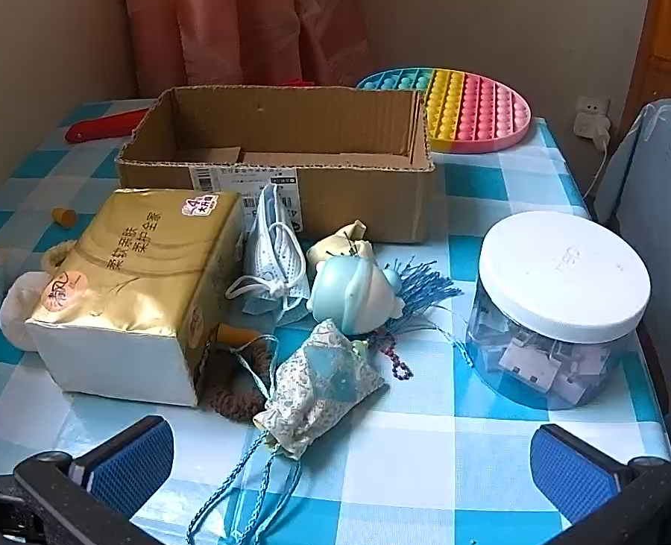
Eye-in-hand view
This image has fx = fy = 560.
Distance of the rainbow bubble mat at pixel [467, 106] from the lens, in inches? The camera is 22.2 in from the rainbow bubble mat at pixel [467, 106].
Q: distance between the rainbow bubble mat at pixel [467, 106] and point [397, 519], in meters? Straight line: 0.448 m.
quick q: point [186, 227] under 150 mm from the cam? nope
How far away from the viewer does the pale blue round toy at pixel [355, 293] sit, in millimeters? I'd say 304 mm.
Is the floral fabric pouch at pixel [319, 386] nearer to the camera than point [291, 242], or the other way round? The closer one is the floral fabric pouch at pixel [319, 386].
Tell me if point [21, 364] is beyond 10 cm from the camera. yep
